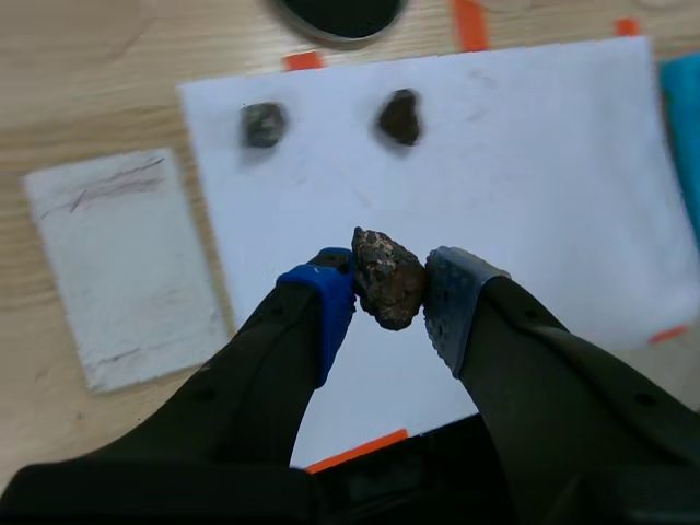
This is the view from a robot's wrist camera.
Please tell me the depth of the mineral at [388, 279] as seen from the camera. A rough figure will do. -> 13 centimetres
